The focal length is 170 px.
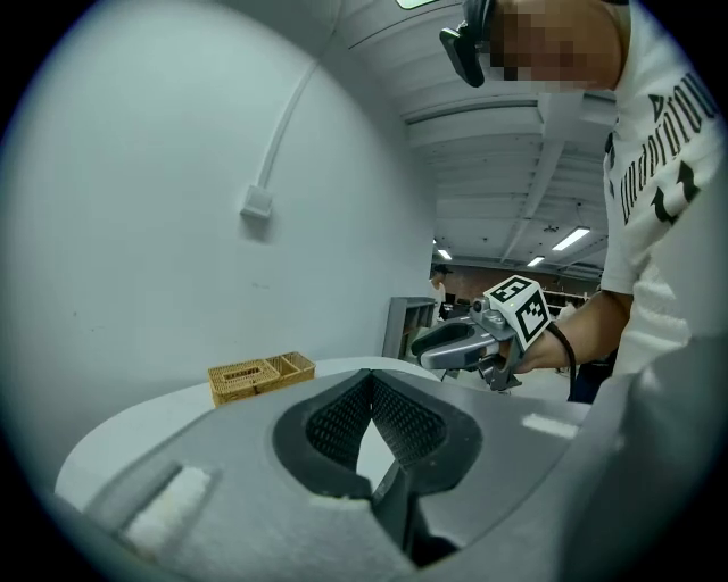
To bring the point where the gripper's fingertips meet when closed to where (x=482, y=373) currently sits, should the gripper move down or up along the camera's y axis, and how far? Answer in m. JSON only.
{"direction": "down", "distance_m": 0.071}

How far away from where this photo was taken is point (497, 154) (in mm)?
1248

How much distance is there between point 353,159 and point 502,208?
9.000 ft

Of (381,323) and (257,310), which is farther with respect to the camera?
(381,323)

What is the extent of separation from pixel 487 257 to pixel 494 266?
33.9cm

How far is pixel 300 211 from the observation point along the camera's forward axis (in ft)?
1.98

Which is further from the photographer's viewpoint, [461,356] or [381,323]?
[381,323]

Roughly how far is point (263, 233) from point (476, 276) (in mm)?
5643

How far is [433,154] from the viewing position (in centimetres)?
155.5

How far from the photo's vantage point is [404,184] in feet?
4.11

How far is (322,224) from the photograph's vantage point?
0.69 metres

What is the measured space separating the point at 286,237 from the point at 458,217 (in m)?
3.37

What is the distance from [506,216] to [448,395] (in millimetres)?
3577

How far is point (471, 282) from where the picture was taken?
482.7cm

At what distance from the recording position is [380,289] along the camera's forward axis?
3.773ft

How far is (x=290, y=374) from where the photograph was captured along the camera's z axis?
0.46 meters

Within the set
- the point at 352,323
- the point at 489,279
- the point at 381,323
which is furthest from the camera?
the point at 489,279

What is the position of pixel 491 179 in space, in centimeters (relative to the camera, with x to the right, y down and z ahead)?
(157.6, -138.3, 165.5)

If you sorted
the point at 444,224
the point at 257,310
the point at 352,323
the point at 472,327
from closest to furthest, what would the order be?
the point at 472,327 < the point at 257,310 < the point at 352,323 < the point at 444,224

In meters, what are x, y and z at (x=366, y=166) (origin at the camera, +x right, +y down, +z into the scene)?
(0.003, -0.701, 0.862)

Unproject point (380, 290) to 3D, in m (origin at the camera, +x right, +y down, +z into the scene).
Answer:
(0.095, 0.011, 1.153)

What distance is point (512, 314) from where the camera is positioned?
173mm

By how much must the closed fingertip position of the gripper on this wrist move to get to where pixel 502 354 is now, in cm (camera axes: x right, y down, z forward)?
(17.5, 3.5, 7.8)

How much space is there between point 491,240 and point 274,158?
15.350 feet

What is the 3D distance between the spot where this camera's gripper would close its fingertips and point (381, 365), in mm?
812

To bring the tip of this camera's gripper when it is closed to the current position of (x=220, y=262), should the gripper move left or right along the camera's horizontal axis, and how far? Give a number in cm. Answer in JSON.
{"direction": "left", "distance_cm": 43.5}

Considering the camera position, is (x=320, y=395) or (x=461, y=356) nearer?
(x=320, y=395)
